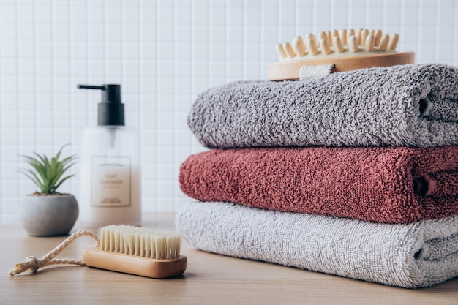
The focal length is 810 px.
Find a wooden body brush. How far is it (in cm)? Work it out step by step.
Location: (121, 253)
Endpoints: (10, 269), (184, 256)
Apparent size = √((184 - 10)² + (269 - 256)²) = 174 px
Real size ≈ 16.7 cm
Depth = focal length × real size / apparent size = 810 × 16.7 / 174 = 77.7 cm
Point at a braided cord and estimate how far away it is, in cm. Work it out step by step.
Location: (52, 254)
Endpoints: (9, 274), (96, 236)
Apparent size = √((96 - 9)² + (274 - 236)²) = 95 px
Real size ≈ 9.3 cm
Depth = focal length × real size / apparent size = 810 × 9.3 / 95 = 79.3 cm
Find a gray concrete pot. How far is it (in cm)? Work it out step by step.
Location: (49, 214)
Endpoints: (20, 217), (78, 211)
Apparent size = √((78 - 20)² + (217 - 211)²) = 58 px
Real size ≈ 7.1 cm
Depth = focal length × real size / apparent size = 810 × 7.1 / 58 = 99.2 cm
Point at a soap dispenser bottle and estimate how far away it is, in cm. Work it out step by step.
Location: (109, 166)
Endpoints: (110, 84), (110, 223)
Apparent size = 223 - 84 = 139 px
Real size ≈ 17.4 cm
Depth = focal length × real size / apparent size = 810 × 17.4 / 139 = 101.4 cm
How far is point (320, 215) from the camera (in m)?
0.792
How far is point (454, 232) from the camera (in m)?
0.764
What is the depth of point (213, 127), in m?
0.876
